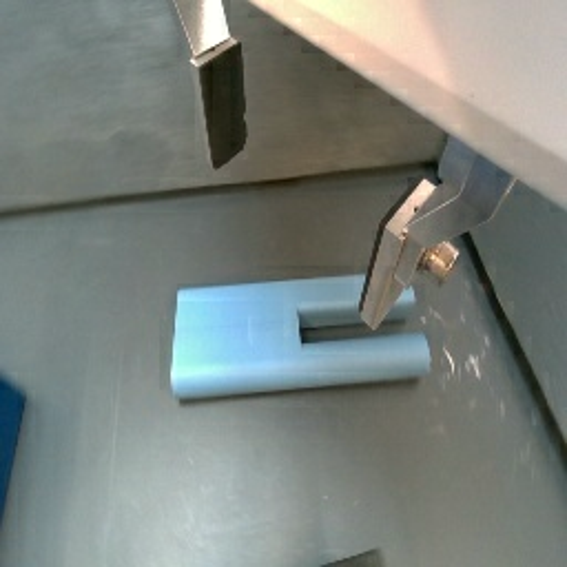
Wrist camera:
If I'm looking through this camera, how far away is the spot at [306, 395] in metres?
Approximately 0.211 meters.

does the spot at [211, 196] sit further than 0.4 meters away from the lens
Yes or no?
No.

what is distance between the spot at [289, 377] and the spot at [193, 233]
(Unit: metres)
Approximately 0.121 meters.

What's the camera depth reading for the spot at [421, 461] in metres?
Approximately 0.193 meters.

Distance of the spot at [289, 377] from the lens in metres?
Approximately 0.198 meters.

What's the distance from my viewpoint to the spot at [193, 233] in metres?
Approximately 0.267 meters.

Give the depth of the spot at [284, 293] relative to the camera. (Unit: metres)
Approximately 0.219 meters.

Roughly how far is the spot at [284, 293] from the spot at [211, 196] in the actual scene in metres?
Approximately 0.105 meters.

